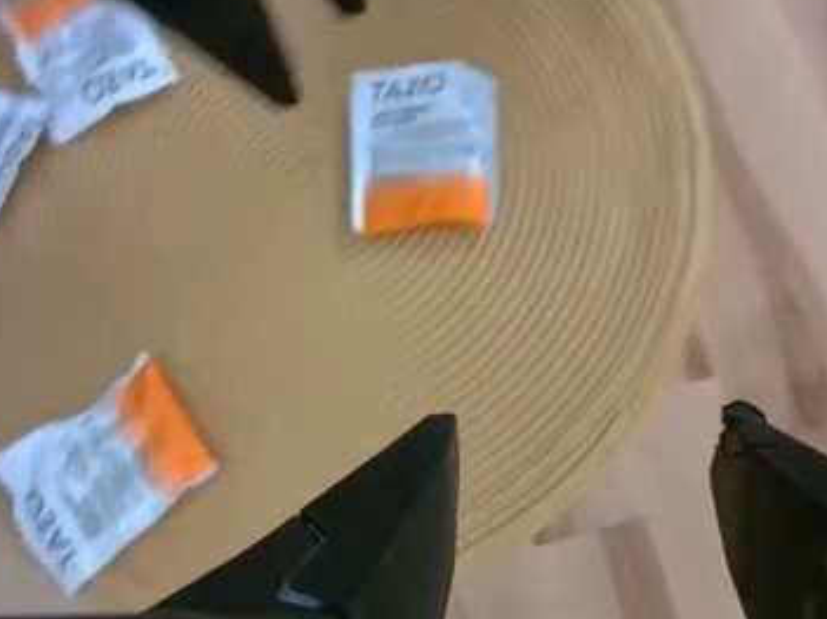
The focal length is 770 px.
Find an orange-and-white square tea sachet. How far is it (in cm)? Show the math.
Location: (97, 471)
Edges: (22, 531), (190, 417)
Span in the image = √((190 − 22)² + (531 − 417)²) = 203 px
Real span ≈ 7.8 cm
Depth = focal length × real span ÷ span in the image = 770 × 7.8 ÷ 203 = 29.6 cm
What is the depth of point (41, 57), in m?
0.364
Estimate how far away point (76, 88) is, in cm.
35.7
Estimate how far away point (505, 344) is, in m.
0.312
